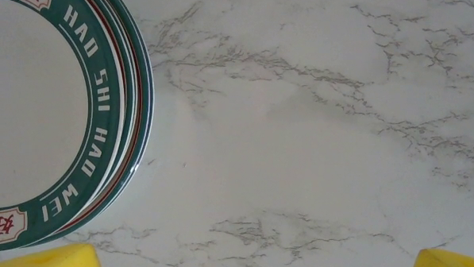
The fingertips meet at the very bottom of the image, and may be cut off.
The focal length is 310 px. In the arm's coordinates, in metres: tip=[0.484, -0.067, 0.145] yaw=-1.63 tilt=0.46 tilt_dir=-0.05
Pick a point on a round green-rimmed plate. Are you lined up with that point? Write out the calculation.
Round green-rimmed plate: at (62, 80)
Where the gripper would land: (258, 196)
Offset right in the picture ≈ -0.128 m
Offset up in the picture ≈ 0.078 m
Picture right, in the arm's axes = (cos(yaw), sin(yaw)) = (cos(-1.63), sin(-1.63)) = (-0.059, -0.998)
Picture up, in the arm's axes = (-sin(yaw), cos(yaw)) = (0.998, -0.059)
Move = offset right × picture right + offset up × picture up = -0.128 × (-0.059, -0.998) + 0.078 × (0.998, -0.059) = (0.085, 0.123) m
Goal = tip + move = (0.484, -0.067) + (0.085, 0.123) = (0.569, 0.056) m
Length of the move = √(0.085² + 0.123²) = 0.150 m
Lined up (within 0.02 m)? 0.150 ≥ 0.02, so no
